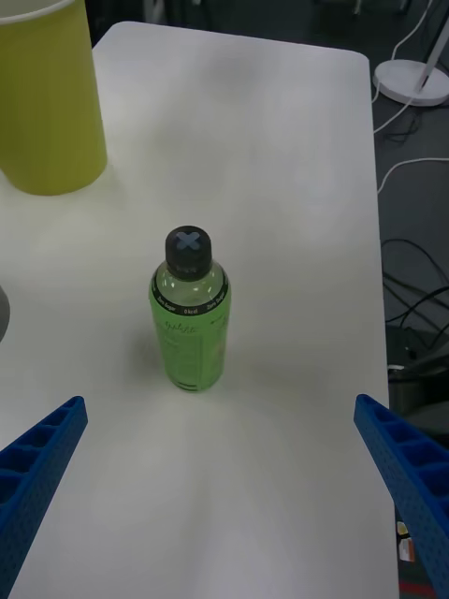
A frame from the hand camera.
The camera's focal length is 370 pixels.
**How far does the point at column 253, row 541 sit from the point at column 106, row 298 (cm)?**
About 31 centimeters apart.

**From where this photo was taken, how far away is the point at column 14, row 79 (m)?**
The camera is 0.39 meters from the point at column 14, row 79.

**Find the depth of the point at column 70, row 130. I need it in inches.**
19 inches or so.

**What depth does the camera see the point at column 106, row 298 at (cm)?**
45 centimeters or so.

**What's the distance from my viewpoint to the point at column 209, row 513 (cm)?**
About 33 centimeters from the camera.

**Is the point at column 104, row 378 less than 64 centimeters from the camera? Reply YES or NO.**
YES

